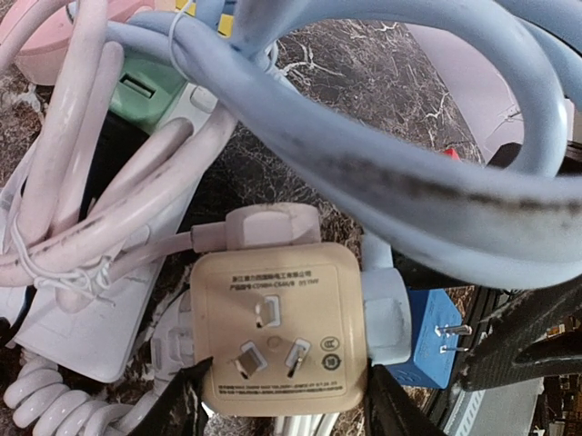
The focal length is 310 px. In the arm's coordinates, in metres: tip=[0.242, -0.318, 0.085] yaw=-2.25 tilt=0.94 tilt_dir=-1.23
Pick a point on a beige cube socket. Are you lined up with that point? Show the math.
Beige cube socket: pixel (279, 324)
Going straight down, the gripper lands at: (290, 384)
Error right in the picture ~ -0.007 m
Error up in the picture ~ 0.020 m
Picture right, in the arm's axes = (cos(yaw), sin(yaw)) = (cos(-2.25), sin(-2.25)) = (-0.628, -0.778)
Picture up, in the arm's axes = (-sin(yaw), cos(yaw)) = (0.778, -0.628)
Move = error right * picture right + error up * picture up = -0.007 * (-0.628, -0.778) + 0.020 * (0.778, -0.628) = (0.020, -0.007) m
Goal = tip + move = (0.242, -0.318) + (0.020, -0.007) = (0.262, -0.325) m
Length of the move = sqrt(0.020**2 + (-0.007)**2) = 0.021 m
Lined up (within 0.02 m)? 0.021 >= 0.02, so no
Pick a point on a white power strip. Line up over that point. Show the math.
White power strip: pixel (89, 341)
Going straight down, the gripper lands at: (290, 384)
Error right in the picture ~ -0.062 m
Error up in the picture ~ 0.009 m
Picture right, in the arm's axes = (cos(yaw), sin(yaw)) = (cos(-2.25), sin(-2.25)) = (-0.628, -0.778)
Picture up, in the arm's axes = (-sin(yaw), cos(yaw)) = (0.778, -0.628)
Move = error right * picture right + error up * picture up = -0.062 * (-0.628, -0.778) + 0.009 * (0.778, -0.628) = (0.046, 0.043) m
Goal = tip + move = (0.242, -0.318) + (0.046, 0.043) = (0.288, -0.275) m
Length of the move = sqrt(0.046**2 + 0.043**2) = 0.063 m
Lined up before moving (within 0.02 m)? 0.063 >= 0.02, so no
